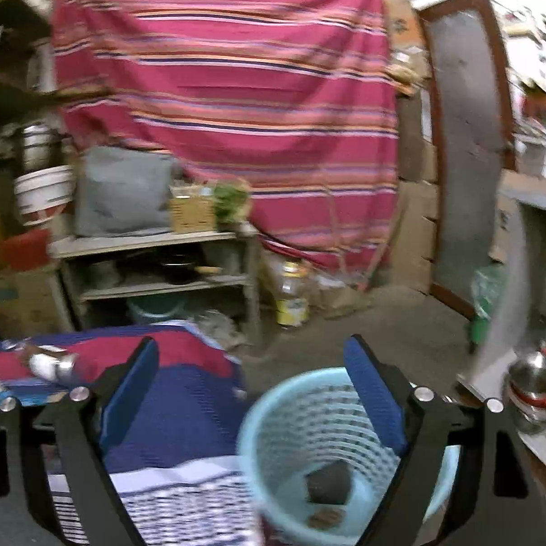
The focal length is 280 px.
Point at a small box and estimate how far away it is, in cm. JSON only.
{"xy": [192, 212], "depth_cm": 99.0}
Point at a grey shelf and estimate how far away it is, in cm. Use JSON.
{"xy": [154, 241], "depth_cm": 94.2}
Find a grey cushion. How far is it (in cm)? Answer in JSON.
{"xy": [123, 191], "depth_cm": 94.5}
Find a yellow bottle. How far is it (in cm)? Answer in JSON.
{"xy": [291, 295], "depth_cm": 129.6}
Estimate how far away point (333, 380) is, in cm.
36.2
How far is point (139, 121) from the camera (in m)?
1.130
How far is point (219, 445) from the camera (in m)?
0.271
